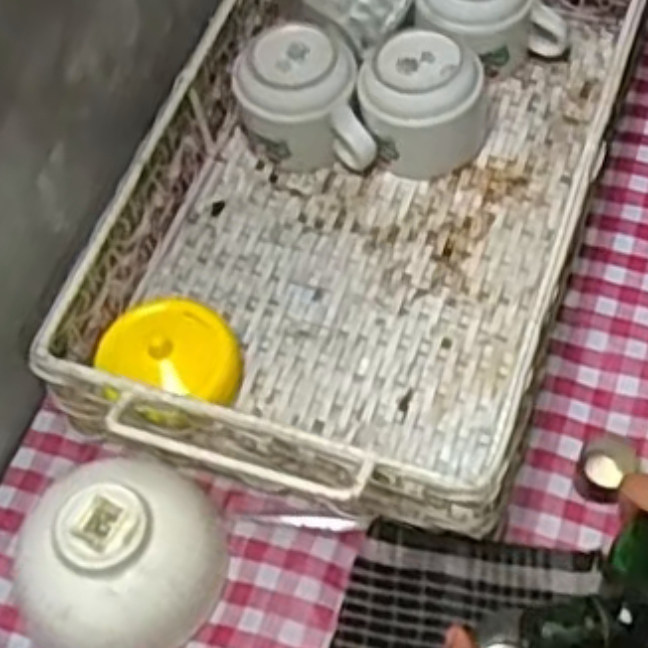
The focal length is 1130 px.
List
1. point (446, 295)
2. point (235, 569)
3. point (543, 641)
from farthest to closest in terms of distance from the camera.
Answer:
point (446, 295) > point (235, 569) > point (543, 641)

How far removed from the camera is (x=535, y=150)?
72.8 cm

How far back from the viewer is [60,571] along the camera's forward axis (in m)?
0.563

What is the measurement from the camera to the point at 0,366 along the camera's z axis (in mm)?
632

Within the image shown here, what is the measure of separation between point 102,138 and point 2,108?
0.104 metres

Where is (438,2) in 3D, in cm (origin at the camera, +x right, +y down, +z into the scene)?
(7.3, -20.5, 71.4)

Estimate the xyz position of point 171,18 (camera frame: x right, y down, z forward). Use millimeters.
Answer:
(-93, -186, 690)

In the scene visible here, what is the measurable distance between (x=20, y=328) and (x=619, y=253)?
1.167 ft

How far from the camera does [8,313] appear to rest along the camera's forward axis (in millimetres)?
619

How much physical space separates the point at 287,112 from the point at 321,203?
62 mm

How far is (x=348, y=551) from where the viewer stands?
2.004 feet

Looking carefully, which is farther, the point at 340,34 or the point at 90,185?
the point at 340,34

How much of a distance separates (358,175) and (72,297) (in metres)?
0.206

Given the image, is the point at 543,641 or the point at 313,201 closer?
the point at 543,641

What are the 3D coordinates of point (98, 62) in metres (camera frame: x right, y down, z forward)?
(-0.123, -0.143, 0.622)

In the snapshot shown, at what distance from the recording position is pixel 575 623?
49.7cm

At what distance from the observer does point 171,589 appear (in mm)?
573

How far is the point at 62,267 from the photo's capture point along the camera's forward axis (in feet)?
2.142

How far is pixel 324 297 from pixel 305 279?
0.019 metres

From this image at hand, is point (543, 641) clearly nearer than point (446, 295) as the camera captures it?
Yes

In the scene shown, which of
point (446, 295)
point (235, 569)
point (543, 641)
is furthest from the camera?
point (446, 295)

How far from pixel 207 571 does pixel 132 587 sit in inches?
1.77

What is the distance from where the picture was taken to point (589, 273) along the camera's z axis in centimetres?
68.0
